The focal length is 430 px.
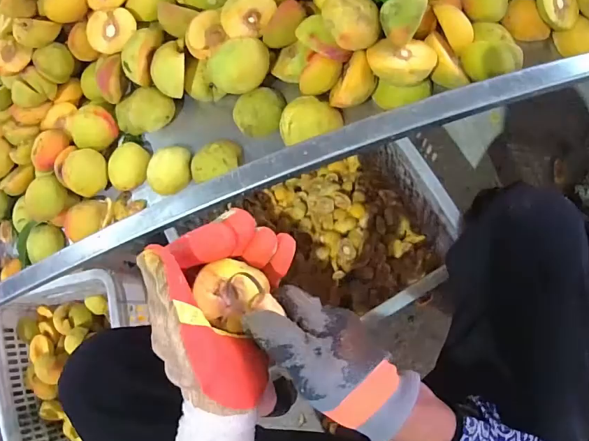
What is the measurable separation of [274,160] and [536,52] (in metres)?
0.343

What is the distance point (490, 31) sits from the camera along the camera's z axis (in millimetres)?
408

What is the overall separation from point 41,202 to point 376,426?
44.8 centimetres

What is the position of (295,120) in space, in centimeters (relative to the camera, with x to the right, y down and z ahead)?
(0.1, -10.2, 43.2)

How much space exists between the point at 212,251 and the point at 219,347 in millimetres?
69

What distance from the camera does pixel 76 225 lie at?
474 millimetres

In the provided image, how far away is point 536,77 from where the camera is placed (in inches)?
14.71

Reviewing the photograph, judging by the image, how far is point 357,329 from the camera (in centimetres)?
30.8

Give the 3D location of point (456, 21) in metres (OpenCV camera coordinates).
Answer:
(0.168, -0.211, 0.394)

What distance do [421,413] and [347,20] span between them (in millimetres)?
344

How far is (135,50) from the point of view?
1.415 feet

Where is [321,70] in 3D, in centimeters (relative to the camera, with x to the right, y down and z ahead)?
(2.8, -15.5, 42.5)

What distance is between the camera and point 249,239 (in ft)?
1.030

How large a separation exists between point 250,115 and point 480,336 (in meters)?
0.321

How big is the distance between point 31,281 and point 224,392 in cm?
31.9

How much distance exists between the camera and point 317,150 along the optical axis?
15.69 inches

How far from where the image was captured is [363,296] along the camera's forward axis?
71.4 cm

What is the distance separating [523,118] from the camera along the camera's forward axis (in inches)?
30.72
